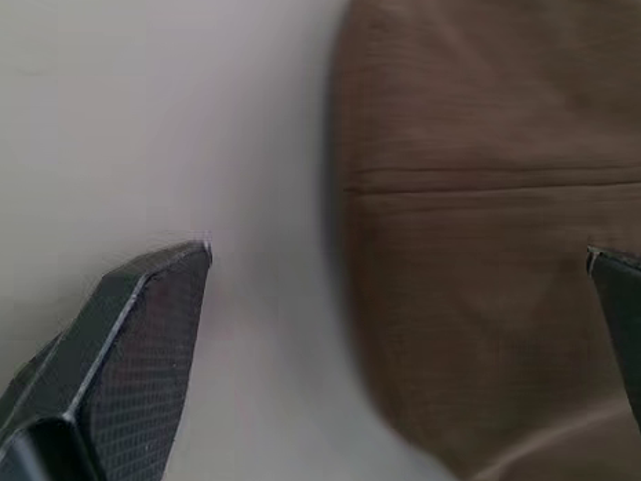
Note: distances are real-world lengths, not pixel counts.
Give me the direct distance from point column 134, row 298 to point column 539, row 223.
3 inches
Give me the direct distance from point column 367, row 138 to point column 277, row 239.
1 inch
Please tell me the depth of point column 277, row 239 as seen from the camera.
5 inches
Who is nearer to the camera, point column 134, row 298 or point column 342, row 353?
point column 134, row 298
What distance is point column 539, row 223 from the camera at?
4 inches
